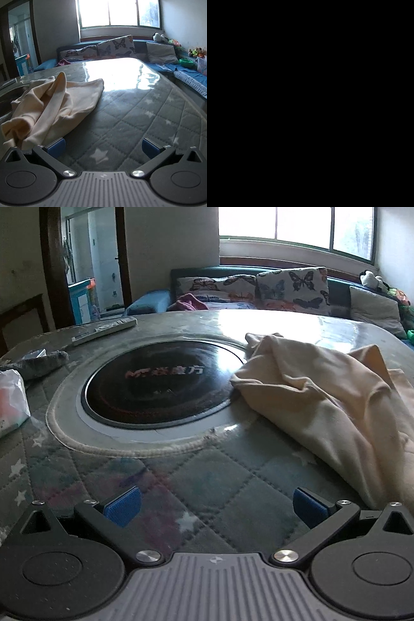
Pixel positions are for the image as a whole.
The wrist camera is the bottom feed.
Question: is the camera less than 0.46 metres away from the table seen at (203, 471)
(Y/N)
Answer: Y.

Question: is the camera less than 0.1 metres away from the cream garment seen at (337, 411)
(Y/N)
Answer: N.

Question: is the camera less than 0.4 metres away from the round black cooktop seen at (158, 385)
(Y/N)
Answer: Y.

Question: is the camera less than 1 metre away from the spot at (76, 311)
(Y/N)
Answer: N.

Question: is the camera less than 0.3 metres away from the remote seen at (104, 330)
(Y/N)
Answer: N.

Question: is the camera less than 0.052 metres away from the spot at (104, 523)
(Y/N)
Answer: N.

